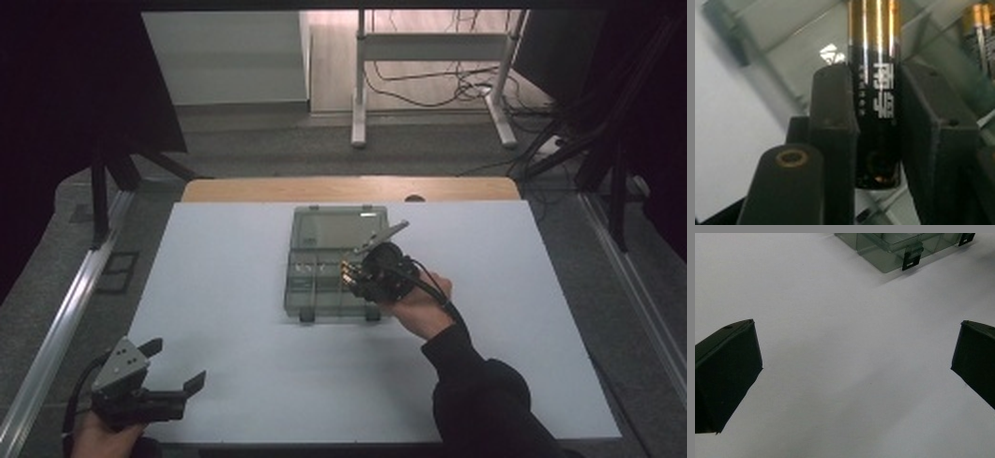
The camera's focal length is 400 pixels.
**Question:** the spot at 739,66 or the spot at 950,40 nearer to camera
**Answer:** spot at 950,40

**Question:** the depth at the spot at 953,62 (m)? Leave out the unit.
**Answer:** 0.17

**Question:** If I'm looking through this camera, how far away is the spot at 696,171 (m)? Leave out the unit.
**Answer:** 0.19

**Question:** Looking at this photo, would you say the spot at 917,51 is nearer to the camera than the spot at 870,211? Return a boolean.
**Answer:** False

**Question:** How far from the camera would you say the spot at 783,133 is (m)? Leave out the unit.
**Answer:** 0.19

